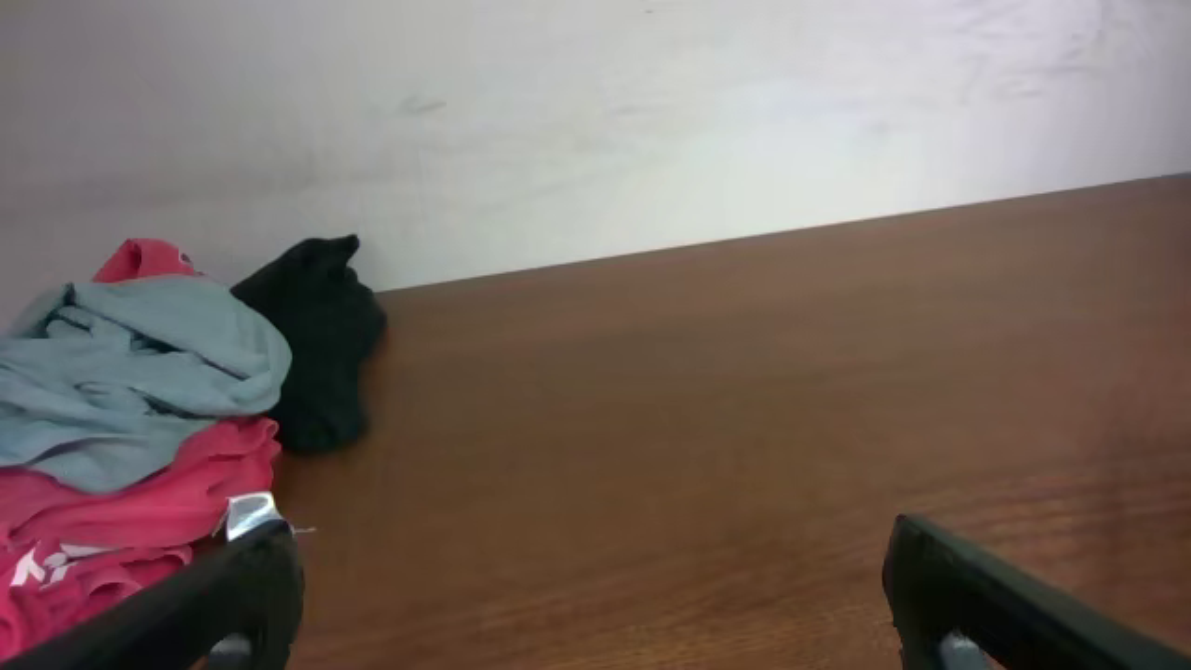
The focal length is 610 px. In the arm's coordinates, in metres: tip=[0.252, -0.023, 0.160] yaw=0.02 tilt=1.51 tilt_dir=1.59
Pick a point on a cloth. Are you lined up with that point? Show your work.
Cloth: pixel (142, 356)
Where the gripper would land, going straight down: below the image
Error right in the image ≈ -0.268 m
Error up in the image ≈ 0.226 m
Image right, in the arm's axes = (cos(yaw), sin(yaw)) = (cos(0.02), sin(0.02)) = (1.000, 0.020)
Image up, in the arm's axes = (-sin(yaw), cos(yaw)) = (-0.020, 1.000)
Move = error right * image right + error up * image up = -0.268 * (1.000, 0.020) + 0.226 * (-0.020, 1.000) = (-0.273, 0.221) m
Goal = tip + move = (0.252, -0.023) + (-0.273, 0.221) = (-0.021, 0.198) m
Length of the move = sqrt((-0.273)^2 + 0.221^2) = 0.351 m
Lined up (within 0.02 m)? 0.351 >= 0.02, so no
